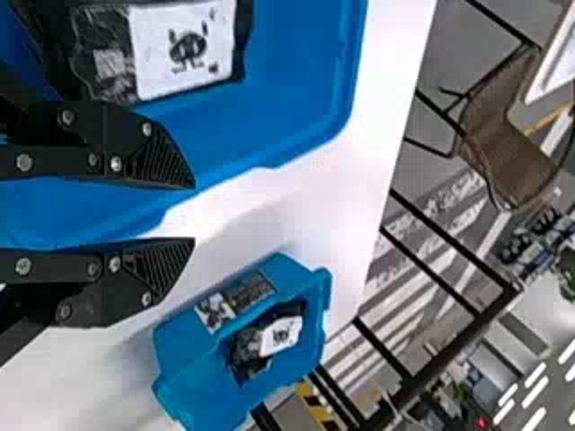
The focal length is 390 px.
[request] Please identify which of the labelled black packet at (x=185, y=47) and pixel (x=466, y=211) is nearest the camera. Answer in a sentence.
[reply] When the labelled black packet at (x=185, y=47) and pixel (x=466, y=211) are compared by distance to the camera, the closer is the labelled black packet at (x=185, y=47).
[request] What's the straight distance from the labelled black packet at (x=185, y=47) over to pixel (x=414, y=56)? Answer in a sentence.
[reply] In the real scene, the labelled black packet at (x=185, y=47) and pixel (x=414, y=56) are separated by 0.298 m, point to point.
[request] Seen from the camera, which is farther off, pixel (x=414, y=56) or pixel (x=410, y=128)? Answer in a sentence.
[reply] Comparing pixel (x=414, y=56) with pixel (x=410, y=128), the object at greater depth is pixel (x=410, y=128).
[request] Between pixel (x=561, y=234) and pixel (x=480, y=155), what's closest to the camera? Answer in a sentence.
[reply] Between pixel (x=561, y=234) and pixel (x=480, y=155), the one more in the foreground is pixel (x=480, y=155).
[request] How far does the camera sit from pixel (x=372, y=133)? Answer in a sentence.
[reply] From the viewpoint of this photo, pixel (x=372, y=133) is 0.484 m away.
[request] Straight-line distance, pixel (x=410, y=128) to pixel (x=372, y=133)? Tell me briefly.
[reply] The distance from pixel (x=410, y=128) to pixel (x=372, y=133) is 1.829 m.
